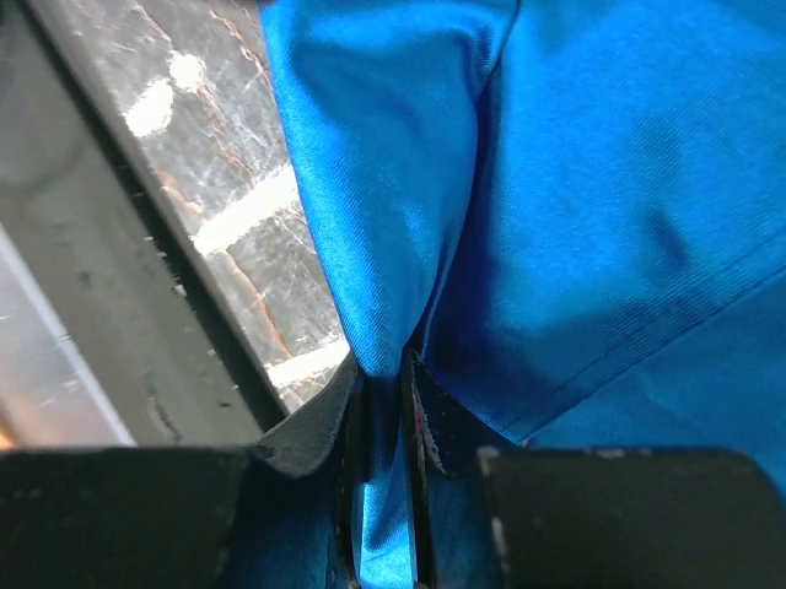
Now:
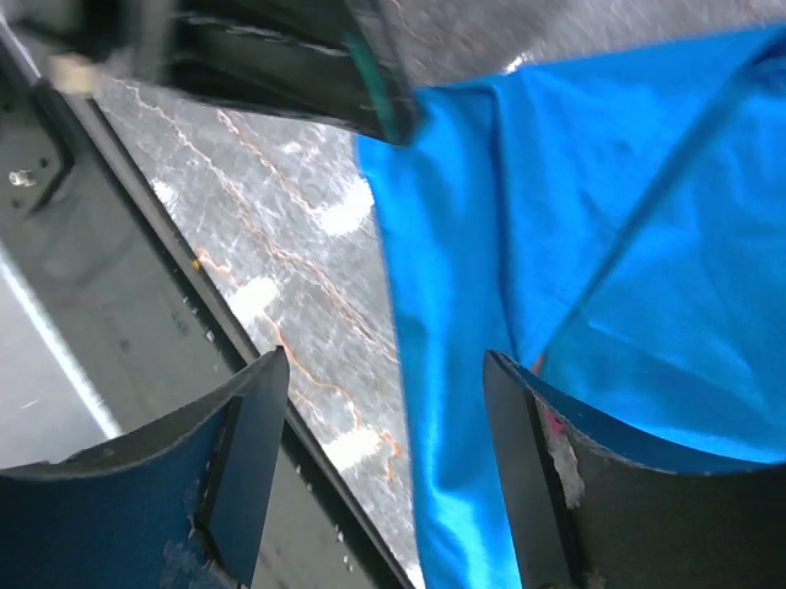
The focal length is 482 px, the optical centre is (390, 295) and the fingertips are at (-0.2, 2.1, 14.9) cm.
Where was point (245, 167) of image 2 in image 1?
[218, 58]
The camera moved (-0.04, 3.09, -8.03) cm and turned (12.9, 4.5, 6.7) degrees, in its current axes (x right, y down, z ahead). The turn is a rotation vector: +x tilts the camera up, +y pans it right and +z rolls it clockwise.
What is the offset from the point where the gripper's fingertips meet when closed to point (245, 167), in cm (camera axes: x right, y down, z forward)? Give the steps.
Match in image 1: (218, 58)
Lens distortion: small
Corrected for the turn = (218, 58) rotated by (-12.9, -4.5, -6.7) degrees = (169, 198)
Shift in x = 169 - 245 = -76 px
Pixels from centre = 169 - 390 = -221 px
Depth = (focal length × move right - pixels from centre × move ahead) / shift = (482 × (-0.04) - (-221) × (-8.03)) / (-76) = (-19.28 - 1774.63) / (-76) = -1793.91 / (-76) = 23.6 cm
Right of the camera = (x - centre x) × depth / focal length = (245 - 390) × 23.6 / 482 = -7.1 cm
Down from the camera = (y - centre y) × depth / focal length = (167 - 295) × 23.6 / 482 = -6.3 cm
From the fingertips = (right, down, depth) - fingertips = (-7.1, -6.3, 23.6) - (-0.2, 2.1, 14.9) = (-6.9, -8.4, 8.7) cm
Is that point where the fingertips would close? no
